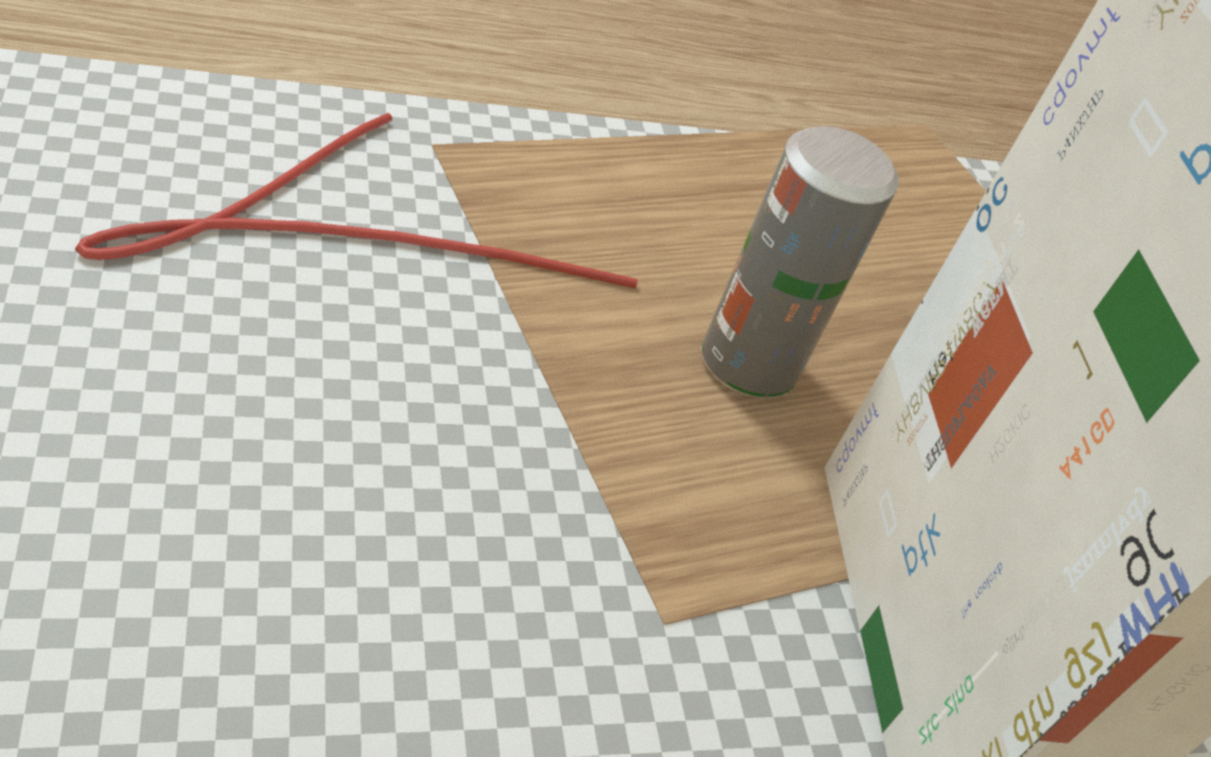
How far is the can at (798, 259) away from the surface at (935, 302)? about 7.0 centimetres
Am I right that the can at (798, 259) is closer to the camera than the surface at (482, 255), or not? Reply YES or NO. YES
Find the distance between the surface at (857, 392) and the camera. about 61.9 centimetres
